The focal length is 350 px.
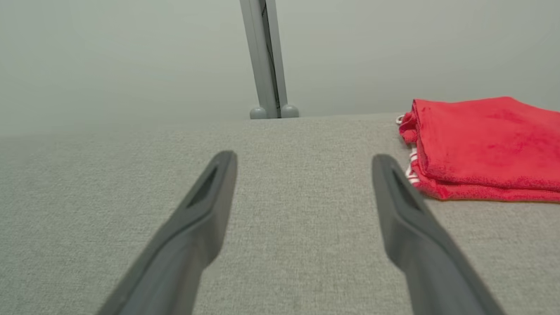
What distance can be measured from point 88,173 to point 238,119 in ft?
1.387

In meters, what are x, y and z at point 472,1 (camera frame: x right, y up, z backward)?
(0.344, 0.282, -0.579)

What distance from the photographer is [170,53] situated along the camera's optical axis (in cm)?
72.3

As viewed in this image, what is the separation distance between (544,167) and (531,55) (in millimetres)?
464

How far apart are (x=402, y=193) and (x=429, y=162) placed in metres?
0.221

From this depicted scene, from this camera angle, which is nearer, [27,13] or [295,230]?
[295,230]

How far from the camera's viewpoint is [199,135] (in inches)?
17.80

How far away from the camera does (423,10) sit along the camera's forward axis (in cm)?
60.2

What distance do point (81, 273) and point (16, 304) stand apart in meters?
0.045

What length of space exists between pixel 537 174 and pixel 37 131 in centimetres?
103.2

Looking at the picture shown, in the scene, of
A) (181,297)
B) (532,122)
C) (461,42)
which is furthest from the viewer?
(461,42)

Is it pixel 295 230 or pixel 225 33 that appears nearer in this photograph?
pixel 295 230

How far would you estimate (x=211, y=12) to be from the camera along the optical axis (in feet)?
2.170

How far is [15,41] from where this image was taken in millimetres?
761

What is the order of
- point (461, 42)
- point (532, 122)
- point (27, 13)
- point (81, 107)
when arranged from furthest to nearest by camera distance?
point (81, 107)
point (27, 13)
point (461, 42)
point (532, 122)

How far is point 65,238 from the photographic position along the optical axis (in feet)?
1.019

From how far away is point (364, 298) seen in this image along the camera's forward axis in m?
0.227

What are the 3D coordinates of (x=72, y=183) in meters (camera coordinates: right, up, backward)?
(-0.221, -0.027, -0.383)

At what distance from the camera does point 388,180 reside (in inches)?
3.66

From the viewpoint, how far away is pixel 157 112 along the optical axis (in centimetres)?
81.4

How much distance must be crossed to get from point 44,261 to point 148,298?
0.287 m

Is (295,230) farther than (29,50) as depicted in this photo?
No

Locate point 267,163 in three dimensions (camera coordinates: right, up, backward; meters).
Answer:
(-0.013, -0.005, -0.367)
